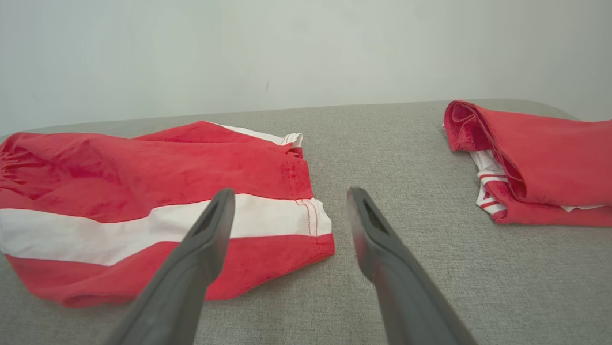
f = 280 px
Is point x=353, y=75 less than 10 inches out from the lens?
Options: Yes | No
No
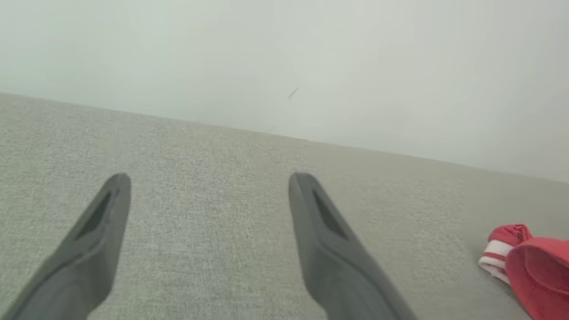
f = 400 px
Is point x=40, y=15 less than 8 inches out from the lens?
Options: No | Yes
No
